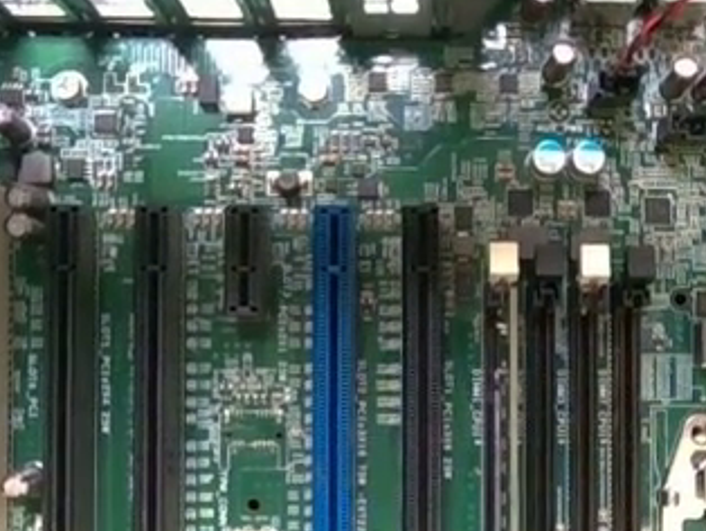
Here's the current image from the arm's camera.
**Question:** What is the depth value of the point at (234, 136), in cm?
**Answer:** 22.0 centimetres

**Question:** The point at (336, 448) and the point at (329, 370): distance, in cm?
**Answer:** 1.8 centimetres

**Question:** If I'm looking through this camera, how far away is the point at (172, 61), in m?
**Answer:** 0.224 metres

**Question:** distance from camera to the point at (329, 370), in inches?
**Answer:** 8.0 inches

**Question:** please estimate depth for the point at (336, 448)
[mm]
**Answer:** 201 millimetres

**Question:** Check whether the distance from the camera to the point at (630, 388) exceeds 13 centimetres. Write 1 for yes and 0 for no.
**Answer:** 1

